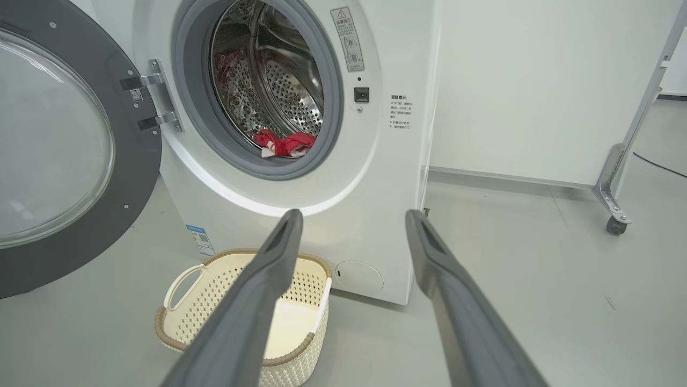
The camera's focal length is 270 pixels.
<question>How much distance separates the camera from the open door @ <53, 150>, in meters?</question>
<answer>It's about 0.350 m away.</answer>
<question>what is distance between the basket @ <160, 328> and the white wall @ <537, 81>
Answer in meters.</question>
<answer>Around 1.049 m, point to point.</answer>
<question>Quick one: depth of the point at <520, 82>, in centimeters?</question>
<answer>I'd estimate 76.1 cm.</answer>
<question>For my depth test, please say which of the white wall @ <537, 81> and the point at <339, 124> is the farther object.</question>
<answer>The farther one is the white wall @ <537, 81>.</answer>
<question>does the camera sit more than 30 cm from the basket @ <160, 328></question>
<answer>Yes.</answer>
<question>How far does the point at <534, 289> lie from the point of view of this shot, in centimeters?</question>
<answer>About 60.4 cm from the camera.</answer>
